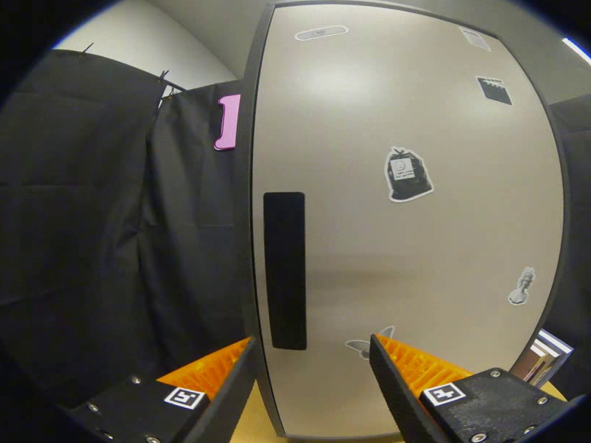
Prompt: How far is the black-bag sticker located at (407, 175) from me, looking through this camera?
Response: 7.1 inches

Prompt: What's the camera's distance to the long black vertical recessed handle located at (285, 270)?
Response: 7.8 inches

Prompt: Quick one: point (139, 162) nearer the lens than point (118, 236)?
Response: no

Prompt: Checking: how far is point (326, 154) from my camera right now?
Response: 7.5 inches

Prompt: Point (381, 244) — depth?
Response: 7.4 inches

